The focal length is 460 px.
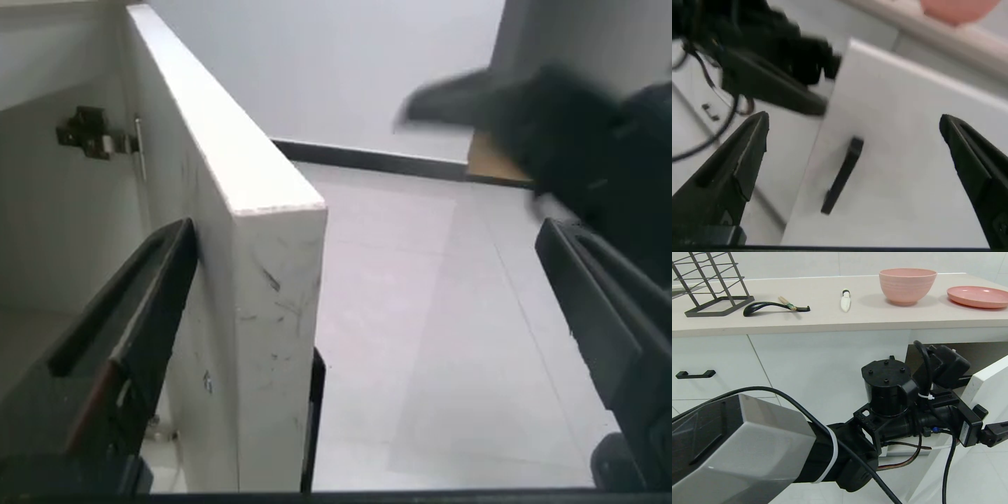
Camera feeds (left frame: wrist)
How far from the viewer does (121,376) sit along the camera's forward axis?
0.08 meters

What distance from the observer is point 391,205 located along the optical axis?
1.59 meters

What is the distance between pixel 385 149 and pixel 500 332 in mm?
902

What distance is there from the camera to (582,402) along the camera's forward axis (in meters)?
0.96

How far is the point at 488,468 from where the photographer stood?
787mm

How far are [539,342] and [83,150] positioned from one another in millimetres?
1050

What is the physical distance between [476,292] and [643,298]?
1.19m

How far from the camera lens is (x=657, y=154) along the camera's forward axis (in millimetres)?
155

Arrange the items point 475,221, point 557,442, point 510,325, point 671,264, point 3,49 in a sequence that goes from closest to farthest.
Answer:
point 671,264 → point 3,49 → point 557,442 → point 510,325 → point 475,221

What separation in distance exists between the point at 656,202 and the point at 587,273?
0.283 ft

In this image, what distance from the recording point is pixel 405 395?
0.89m

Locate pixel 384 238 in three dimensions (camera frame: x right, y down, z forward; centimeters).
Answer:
(14.8, -4.1, 138.9)

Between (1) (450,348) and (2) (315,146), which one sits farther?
(2) (315,146)

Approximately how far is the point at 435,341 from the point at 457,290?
0.23 m

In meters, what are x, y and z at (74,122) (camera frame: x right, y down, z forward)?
(-0.218, -0.108, 0.382)

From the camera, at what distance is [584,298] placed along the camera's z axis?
0.10 m

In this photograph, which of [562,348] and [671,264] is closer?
[671,264]

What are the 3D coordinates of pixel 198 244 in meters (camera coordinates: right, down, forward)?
(-0.038, -0.002, 0.126)

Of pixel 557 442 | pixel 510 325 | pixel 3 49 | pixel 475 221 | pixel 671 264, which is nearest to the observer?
pixel 671 264

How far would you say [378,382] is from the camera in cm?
90.6

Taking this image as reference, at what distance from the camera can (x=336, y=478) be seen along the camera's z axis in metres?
0.72

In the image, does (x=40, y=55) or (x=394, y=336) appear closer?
(x=40, y=55)

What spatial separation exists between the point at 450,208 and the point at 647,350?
5.303ft
